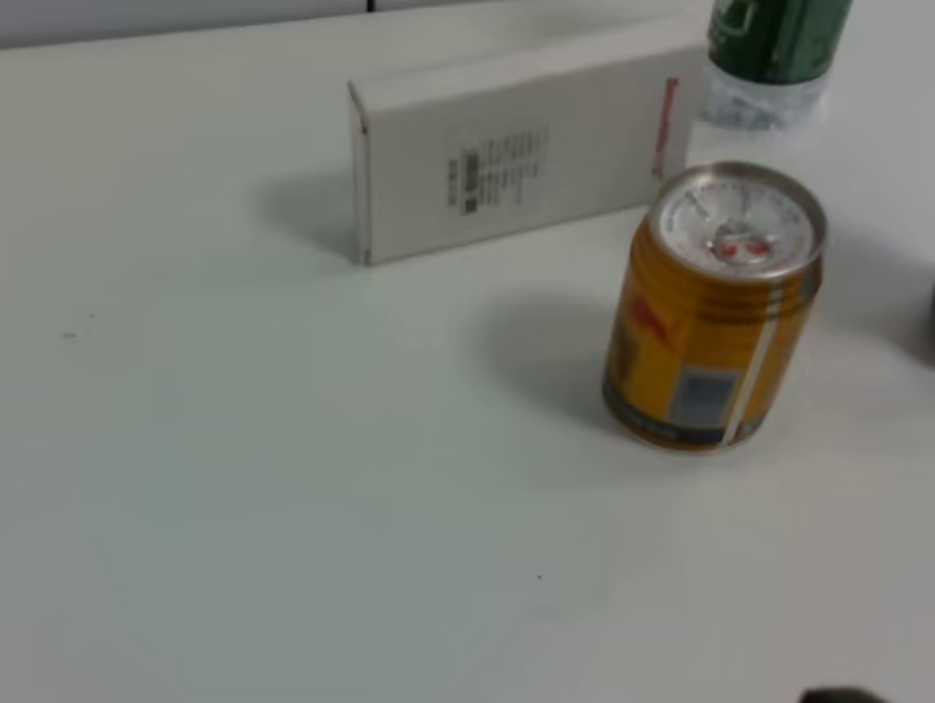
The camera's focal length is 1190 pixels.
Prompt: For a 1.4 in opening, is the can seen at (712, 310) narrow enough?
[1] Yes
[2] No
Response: [2] No

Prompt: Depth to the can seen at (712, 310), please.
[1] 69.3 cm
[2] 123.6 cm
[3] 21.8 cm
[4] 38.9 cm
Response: [4] 38.9 cm

